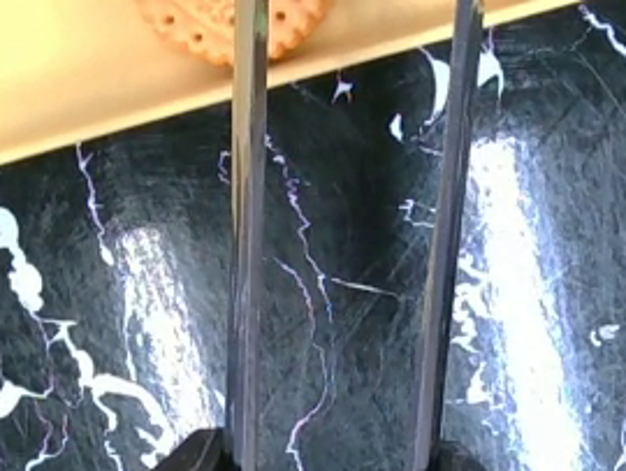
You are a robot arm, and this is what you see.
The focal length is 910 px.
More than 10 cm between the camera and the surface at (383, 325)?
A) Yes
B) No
A)
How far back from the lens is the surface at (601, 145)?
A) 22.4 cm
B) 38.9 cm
A)
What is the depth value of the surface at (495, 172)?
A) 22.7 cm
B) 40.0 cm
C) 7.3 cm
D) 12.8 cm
A)
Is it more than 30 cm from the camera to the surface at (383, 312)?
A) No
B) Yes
A)
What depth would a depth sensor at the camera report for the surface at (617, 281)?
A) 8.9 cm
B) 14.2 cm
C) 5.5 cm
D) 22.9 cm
D)
